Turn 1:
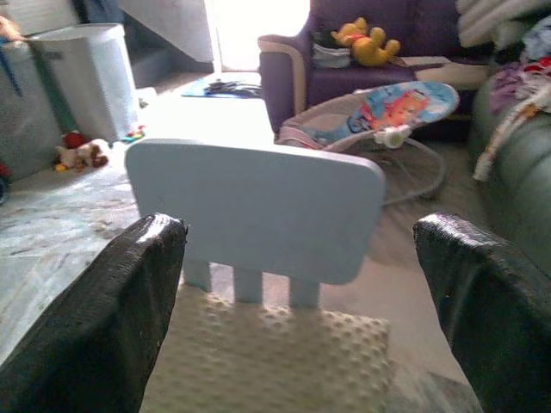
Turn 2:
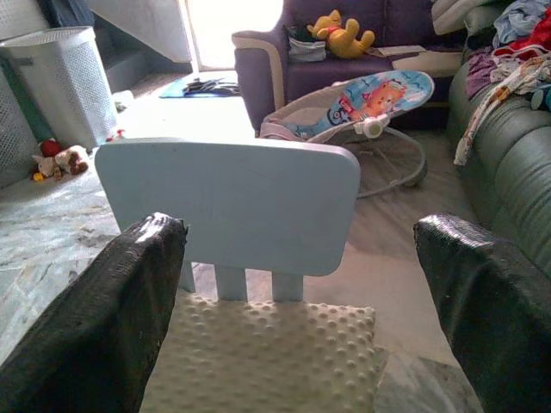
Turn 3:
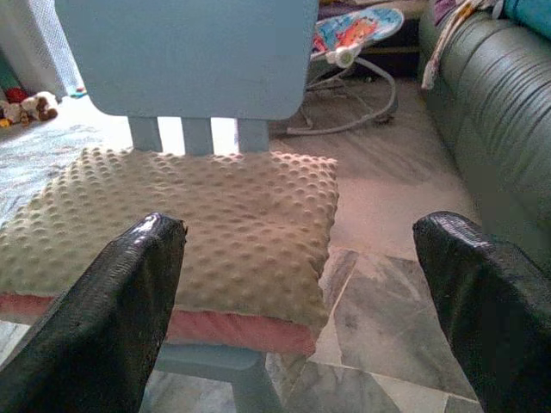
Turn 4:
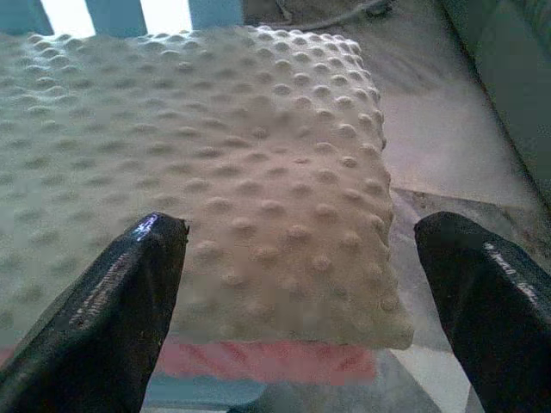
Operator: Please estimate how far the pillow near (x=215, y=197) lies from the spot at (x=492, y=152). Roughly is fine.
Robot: They're about 33 in apart.
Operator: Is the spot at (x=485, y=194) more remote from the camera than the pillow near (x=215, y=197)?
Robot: yep
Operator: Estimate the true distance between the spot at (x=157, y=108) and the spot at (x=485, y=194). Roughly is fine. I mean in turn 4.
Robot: Around 29 in, point to point.
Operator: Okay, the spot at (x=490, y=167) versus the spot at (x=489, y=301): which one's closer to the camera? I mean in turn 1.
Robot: The spot at (x=489, y=301).
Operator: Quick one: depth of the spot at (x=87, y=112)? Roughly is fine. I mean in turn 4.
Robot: Roughly 9 in.
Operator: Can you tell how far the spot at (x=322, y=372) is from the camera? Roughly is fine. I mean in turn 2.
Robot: It's about 17 in away.
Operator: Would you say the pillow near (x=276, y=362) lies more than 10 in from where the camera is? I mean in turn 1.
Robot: yep
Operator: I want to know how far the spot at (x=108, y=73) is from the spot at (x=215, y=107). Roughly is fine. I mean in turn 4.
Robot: I'd say 3 in.
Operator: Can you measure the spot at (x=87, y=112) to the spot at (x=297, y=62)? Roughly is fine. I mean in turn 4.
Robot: My estimate is 6 in.
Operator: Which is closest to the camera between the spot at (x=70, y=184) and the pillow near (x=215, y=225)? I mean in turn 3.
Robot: Pretty sure it's the pillow near (x=215, y=225).
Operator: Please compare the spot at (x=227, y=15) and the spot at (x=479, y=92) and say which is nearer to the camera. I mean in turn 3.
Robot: The spot at (x=227, y=15) is the nearer one.
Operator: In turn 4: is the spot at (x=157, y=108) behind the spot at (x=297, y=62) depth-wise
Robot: nope
